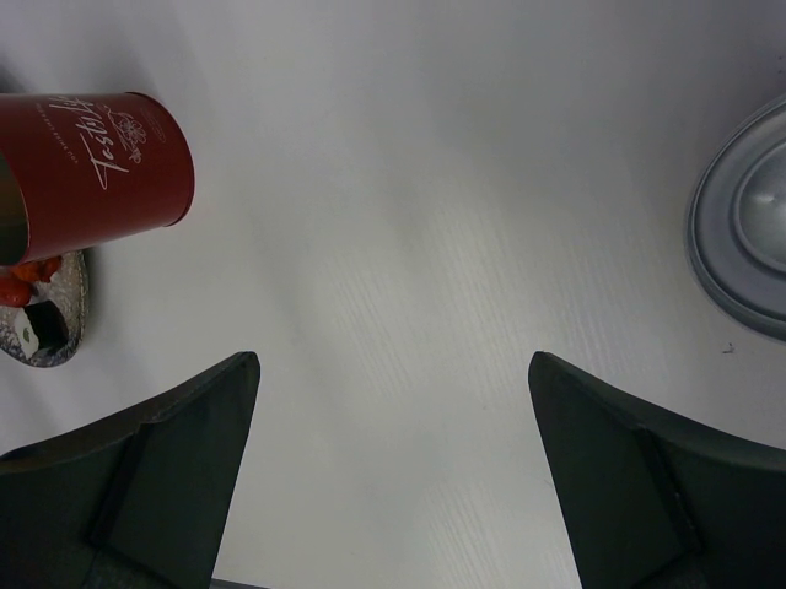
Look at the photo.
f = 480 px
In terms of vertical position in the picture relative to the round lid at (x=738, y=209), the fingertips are further down.
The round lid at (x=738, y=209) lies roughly 14 cm from the fingertips.
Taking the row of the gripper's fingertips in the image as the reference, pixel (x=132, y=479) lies below it.
